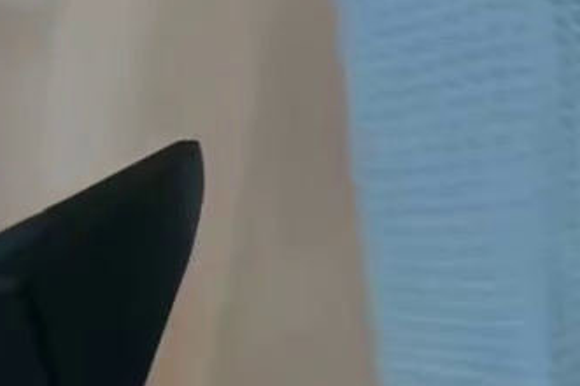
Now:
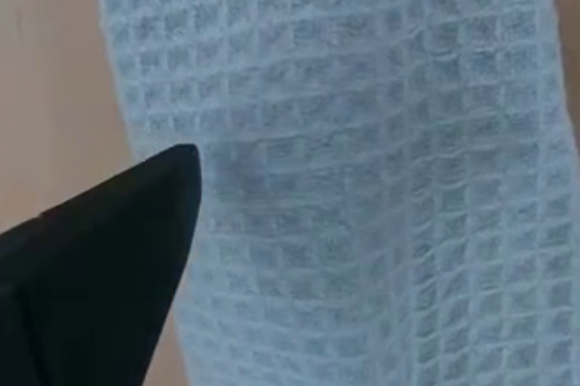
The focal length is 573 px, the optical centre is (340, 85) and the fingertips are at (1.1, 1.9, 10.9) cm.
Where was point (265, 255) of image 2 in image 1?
[458, 264]
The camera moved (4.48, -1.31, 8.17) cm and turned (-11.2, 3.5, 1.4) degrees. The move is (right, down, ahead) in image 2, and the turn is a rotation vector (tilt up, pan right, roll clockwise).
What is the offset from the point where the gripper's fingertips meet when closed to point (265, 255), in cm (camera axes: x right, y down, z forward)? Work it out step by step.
In image 1: (458, 264)
Lens distortion: small
Corrected for the turn = (458, 264) rotated by (11.2, -3.5, -1.4) degrees = (421, 143)
Disparity in x = 421 - 265 = 156 px
Pixels from centre = 421 - 340 = 81 px
Depth = (focal length · move right - pixels from centre · move ahead) / disparity = (573 · 4.48 - 81 · 8.17) / 156 = (2567.04 - 661.77) / 156 = 1905.27 / 156 = 12.2 cm
Right of the camera = (x - centre x) · depth / focal length = (265 - 340) · 12.2 / 573 = -1.6 cm
Down from the camera = (y - centre y) · depth / focal length = (255 - 85) · 12.2 / 573 = 3.6 cm
From the fingertips = (right, down, depth) - fingertips = (-1.6, 3.6, 12.2) - (1.1, 1.9, 10.9) = (-2.7, 1.7, 1.3) cm
Between the fingers? no
